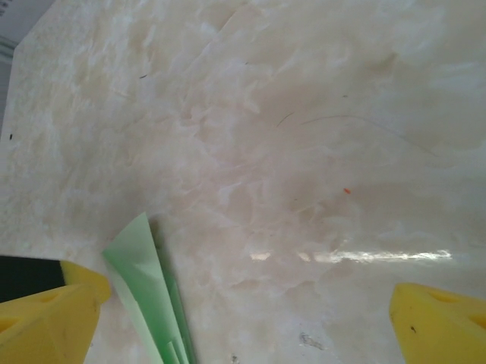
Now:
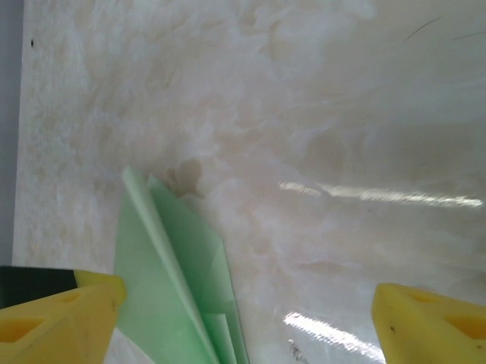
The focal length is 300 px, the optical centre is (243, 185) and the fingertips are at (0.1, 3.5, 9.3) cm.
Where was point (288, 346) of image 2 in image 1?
[228, 358]
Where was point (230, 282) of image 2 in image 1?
[182, 314]
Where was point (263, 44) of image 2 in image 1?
[196, 131]
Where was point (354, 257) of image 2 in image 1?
[265, 271]
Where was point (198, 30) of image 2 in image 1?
[153, 123]
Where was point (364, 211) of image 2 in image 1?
[267, 236]
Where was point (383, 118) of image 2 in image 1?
[271, 174]
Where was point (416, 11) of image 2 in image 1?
[281, 109]
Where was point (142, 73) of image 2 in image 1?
[110, 155]
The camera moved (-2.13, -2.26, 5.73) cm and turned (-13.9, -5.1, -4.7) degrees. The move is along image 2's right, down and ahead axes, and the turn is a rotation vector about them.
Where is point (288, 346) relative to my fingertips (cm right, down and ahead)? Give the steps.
In image 1: (228, 358)
Lens distortion: small
With the camera's turn undone = (228, 358) rotated by (13.9, 5.1, 4.7) degrees = (245, 271)
Shift in y = 271 - 346 = -75 px
Pixels from centre = 271 - 185 = 86 px
Depth = (focal length * move down - pixels from centre * move ahead) / shift = (300 * (-2.26) - 86 * 5.73) / (-75) = (-678 - 492.78) / (-75) = -1170.78 / (-75) = 15.6 cm
Right of the camera = (x - centre x) * depth / focal length = (288 - 243) * 15.6 / 300 = 2.3 cm
Down from the camera = (y - centre y) * depth / focal length = (346 - 185) * 15.6 / 300 = 8.4 cm
From the fingertips = (right, down, depth) - fingertips = (2.3, 8.4, 15.6) - (0.1, 3.5, 9.3) = (2.2, 4.9, 6.3) cm
If I closed now, would that point be between the fingertips? no
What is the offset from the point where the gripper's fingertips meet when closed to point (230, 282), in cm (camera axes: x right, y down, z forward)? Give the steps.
In image 1: (182, 314)
Lens distortion: small
With the camera's turn undone = (182, 314) rotated by (13.9, 5.1, 4.7) degrees = (206, 230)
Shift in y = 230 - 282 = -52 px
Pixels from centre = 230 - 185 = 45 px
Depth = (focal length * move down - pixels from centre * move ahead) / shift = (300 * (-2.26) - 45 * 5.73) / (-52) = (-678 - 257.85) / (-52) = -935.85 / (-52) = 18.0 cm
Right of the camera = (x - centre x) * depth / focal length = (230 - 243) * 18.0 / 300 = -0.8 cm
Down from the camera = (y - centre y) * depth / focal length = (282 - 185) * 18.0 / 300 = 5.8 cm
From the fingertips = (right, down, depth) - fingertips = (-0.8, 5.8, 18.0) - (0.1, 3.5, 9.3) = (-0.9, 2.3, 8.7) cm
If I closed now, would that point be between the fingertips? no
